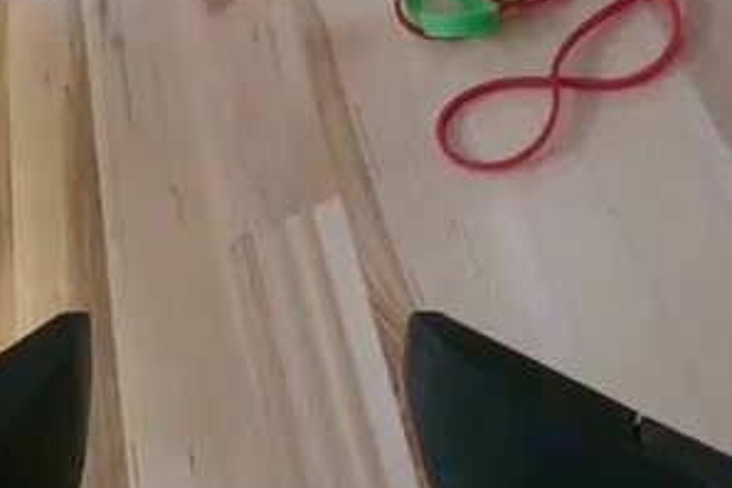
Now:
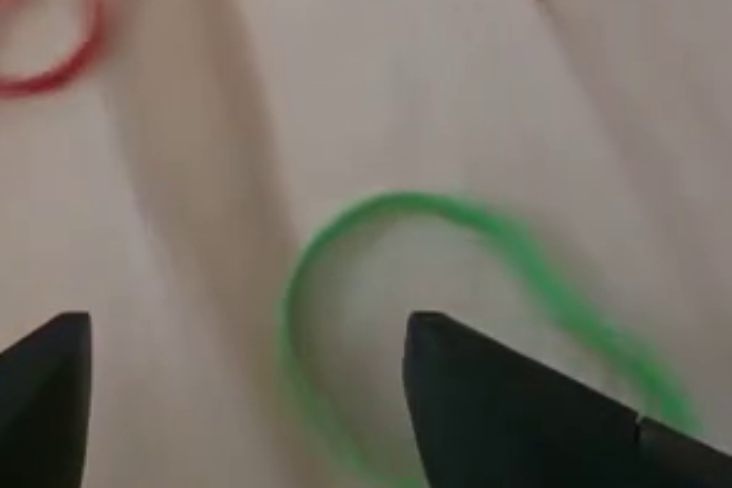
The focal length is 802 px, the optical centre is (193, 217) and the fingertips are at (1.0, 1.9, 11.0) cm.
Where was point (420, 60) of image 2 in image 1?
out of view
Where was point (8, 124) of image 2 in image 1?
[614, 110]
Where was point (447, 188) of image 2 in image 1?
out of view
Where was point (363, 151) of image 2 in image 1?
out of view
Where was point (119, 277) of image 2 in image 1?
[720, 208]
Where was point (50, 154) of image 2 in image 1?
[651, 126]
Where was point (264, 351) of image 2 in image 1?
out of view
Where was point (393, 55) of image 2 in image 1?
out of view
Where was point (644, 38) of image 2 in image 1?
out of view
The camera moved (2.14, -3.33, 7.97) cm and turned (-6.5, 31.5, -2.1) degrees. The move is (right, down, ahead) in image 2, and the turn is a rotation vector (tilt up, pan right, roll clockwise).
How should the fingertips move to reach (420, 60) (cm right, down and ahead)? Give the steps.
In image 1: out of view, so can't triangulate
Depth: about 14.2 cm
Right of the camera = (x - centre x) * depth / focal length = (420 - 193) * 14.2 / 802 = 4.0 cm
Down from the camera = (y - centre y) * depth / focal length = (60 - 217) * 14.2 / 802 = -2.8 cm
From the fingertips = (right, down, depth) - fingertips = (4.0, -2.8, 14.2) - (1.0, 1.9, 11.0) = (3.0, -4.7, 3.2) cm
Between the fingers? no
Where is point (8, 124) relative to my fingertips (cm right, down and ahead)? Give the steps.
In image 1: (614, 110)
Lens distortion: small
Without the rotation = (614, 110) rotated by (6.5, -31.5, 2.1) degrees = (147, 38)
Parallax in x = 147 - 8 = 139 px
Pixels from centre = 147 - 193 = -46 px
Depth = (focal length * move right - pixels from centre * move ahead) / parallax = (802 * 2.14 - (-46) * 7.97) / 139 = (1716.28 - (-366.62)) / 139 = 2082.9 / 139 = 15.0 cm
Right of the camera = (x - centre x) * depth / focal length = (8 - 193) * 15.0 / 802 = -3.5 cm
Down from the camera = (y - centre y) * depth / focal length = (124 - 217) * 15.0 / 802 = -1.7 cm
From the fingertips = (right, down, depth) - fingertips = (-3.5, -1.7, 15.0) - (1.0, 1.9, 11.0) = (-4.5, -3.6, 4.0) cm
Between the fingers? no
